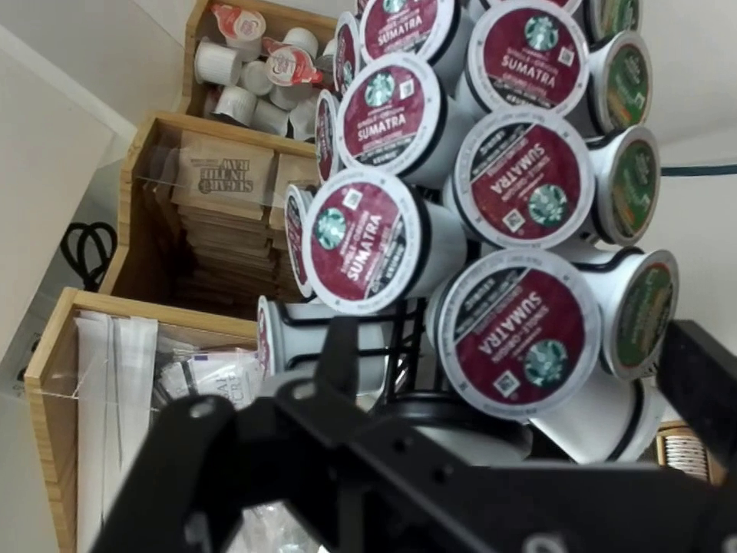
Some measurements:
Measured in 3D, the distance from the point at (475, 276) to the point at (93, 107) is 15.3 inches.
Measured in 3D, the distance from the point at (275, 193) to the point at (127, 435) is 7.2 inches.
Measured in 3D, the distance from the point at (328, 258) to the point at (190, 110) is 12.8 inches.
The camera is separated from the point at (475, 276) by 6.9 inches.
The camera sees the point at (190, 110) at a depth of 18.0 inches.
